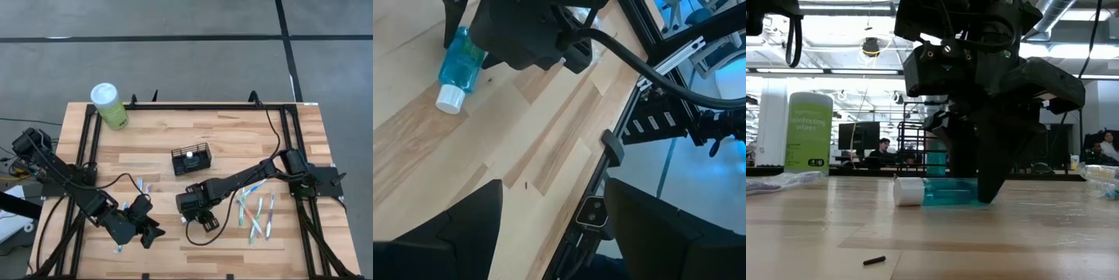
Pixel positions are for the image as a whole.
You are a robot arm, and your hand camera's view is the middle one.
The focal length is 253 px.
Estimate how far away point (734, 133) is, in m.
0.600
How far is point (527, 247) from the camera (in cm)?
28.1
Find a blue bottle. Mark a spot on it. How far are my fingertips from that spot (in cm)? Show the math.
Where the fingertips would meet: pixel (557, 186), depth ≈ 11.0 cm
Blue bottle: pixel (458, 66), depth ≈ 24.4 cm
Ahead = object depth − fingertip depth = 24.4 − 11.0 = 13.4 cm
Right of the fingertips ≈ -8.3 cm
Down from the fingertips ≈ -9.3 cm
Distance = √(ahead² + right² + down²) = √(13.4² + (-8.3)² + (-9.3)²) = 18.3 cm
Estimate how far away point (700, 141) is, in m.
0.656
